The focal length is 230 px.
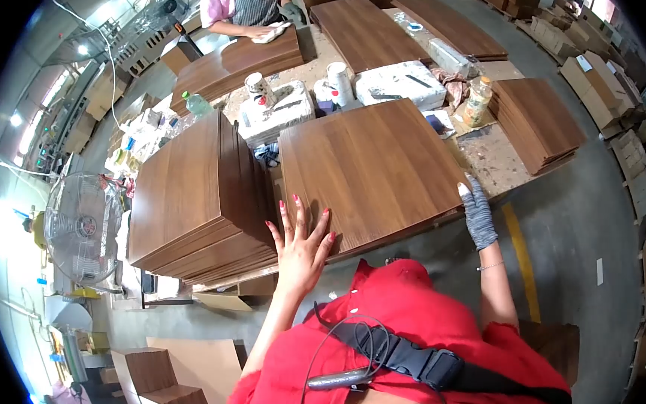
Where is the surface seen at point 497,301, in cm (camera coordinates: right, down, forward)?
(30.6, 17.2, 28.9)

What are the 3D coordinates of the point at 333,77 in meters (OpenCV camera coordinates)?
(0.032, -0.415, 0.689)

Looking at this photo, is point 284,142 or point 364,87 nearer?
point 284,142

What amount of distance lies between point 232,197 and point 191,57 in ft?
8.963

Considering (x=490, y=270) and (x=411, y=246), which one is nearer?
(x=490, y=270)

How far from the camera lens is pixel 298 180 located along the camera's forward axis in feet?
1.689

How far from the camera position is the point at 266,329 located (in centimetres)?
36.4

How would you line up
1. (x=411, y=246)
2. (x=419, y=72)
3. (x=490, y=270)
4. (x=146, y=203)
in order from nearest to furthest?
(x=490, y=270), (x=146, y=203), (x=419, y=72), (x=411, y=246)

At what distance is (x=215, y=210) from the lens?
37.8 centimetres

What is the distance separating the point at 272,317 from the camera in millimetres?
370

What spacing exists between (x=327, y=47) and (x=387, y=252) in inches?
48.52

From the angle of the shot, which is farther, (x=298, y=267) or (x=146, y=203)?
(x=146, y=203)

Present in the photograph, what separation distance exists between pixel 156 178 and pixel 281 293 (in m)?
0.442

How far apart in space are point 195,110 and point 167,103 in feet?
1.831

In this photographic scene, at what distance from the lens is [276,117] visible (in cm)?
73.9

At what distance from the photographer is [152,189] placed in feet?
1.552

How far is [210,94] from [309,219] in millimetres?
972

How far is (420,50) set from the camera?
29.42 inches

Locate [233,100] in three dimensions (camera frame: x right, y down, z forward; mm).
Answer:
(-433, -490, 973)

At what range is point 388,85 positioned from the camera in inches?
27.01

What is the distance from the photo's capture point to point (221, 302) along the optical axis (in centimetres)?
135.5

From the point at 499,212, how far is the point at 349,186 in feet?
4.364

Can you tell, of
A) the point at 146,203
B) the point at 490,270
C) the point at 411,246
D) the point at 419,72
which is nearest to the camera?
the point at 490,270
